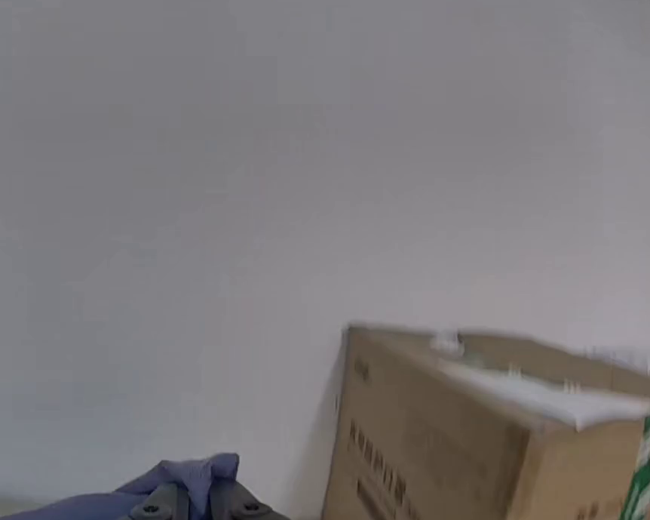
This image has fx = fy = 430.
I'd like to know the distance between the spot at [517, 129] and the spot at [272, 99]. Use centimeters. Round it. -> ~64 cm
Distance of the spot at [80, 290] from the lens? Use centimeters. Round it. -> Estimated at 85 cm.
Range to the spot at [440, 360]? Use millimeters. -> Maybe 756 mm.
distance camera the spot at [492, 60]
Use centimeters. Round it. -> Depth: 104 cm.
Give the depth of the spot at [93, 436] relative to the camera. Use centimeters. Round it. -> It's roughly 85 cm from the lens.
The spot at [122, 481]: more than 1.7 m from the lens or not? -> nope
